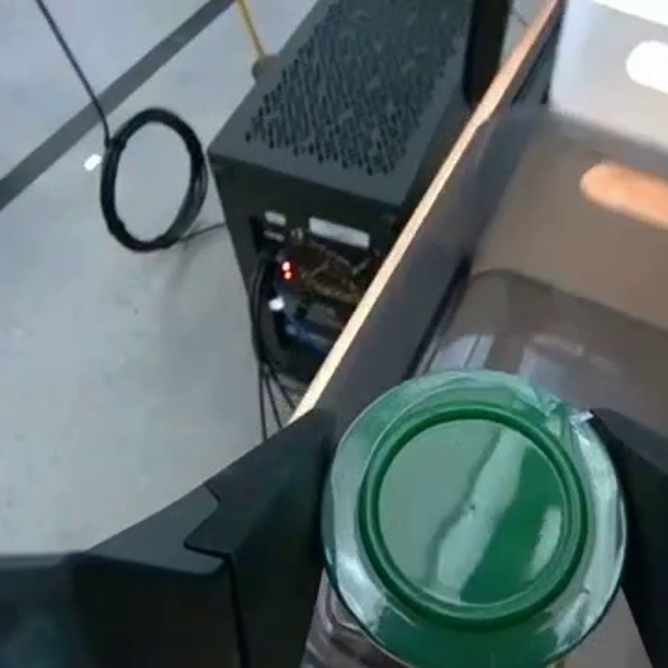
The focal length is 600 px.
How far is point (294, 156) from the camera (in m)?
0.69
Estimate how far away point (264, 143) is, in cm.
69.7
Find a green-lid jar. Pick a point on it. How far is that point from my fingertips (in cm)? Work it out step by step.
Where the fingertips would meet: at (461, 445), depth ~ 11.0 cm
Green-lid jar: at (470, 496), depth ~ 8.3 cm
Ahead = object depth - fingertip depth = 8.3 - 11.0 = -2.7 cm
Right of the fingertips ~ -0.1 cm
Down from the fingertips ~ 0.3 cm
Total distance = sqrt(ahead**2 + right**2 + down**2) = sqrt((-2.7)**2 + (-0.1)**2 + 0.3**2) = 2.7 cm
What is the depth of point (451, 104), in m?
0.76
